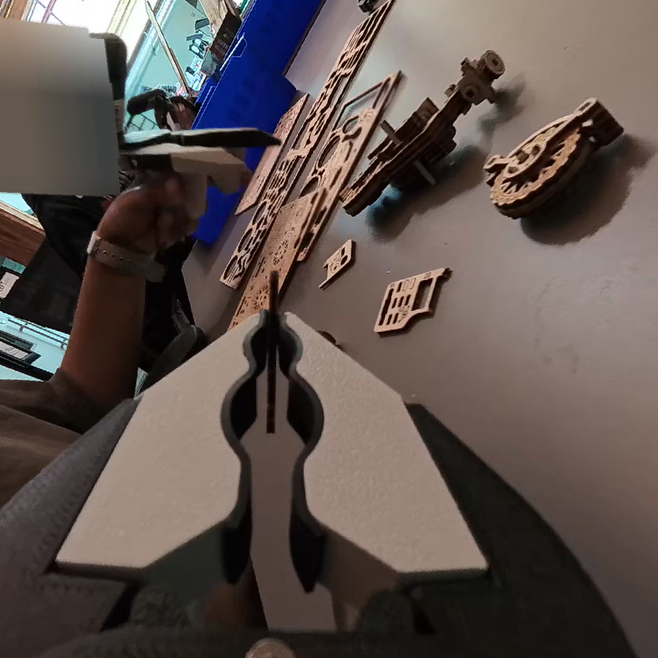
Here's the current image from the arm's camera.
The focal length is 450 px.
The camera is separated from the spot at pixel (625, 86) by 7.2 inches.
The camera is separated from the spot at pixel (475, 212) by 8.6 inches.
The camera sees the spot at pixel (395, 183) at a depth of 10.8 inches.
